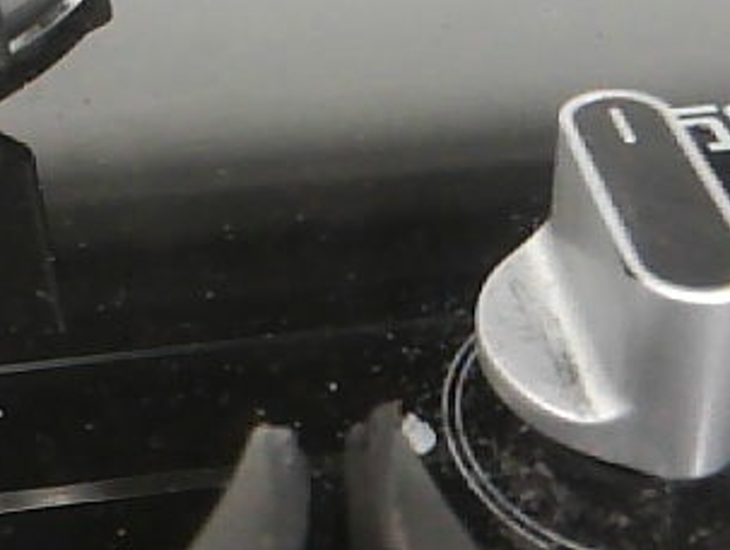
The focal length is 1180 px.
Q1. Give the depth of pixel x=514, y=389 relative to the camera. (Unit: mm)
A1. 158 mm

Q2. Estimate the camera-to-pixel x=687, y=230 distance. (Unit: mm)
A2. 142 mm

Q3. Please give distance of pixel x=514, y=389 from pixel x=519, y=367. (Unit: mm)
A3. 3 mm

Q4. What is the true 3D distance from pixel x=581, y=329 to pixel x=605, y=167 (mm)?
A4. 21 mm

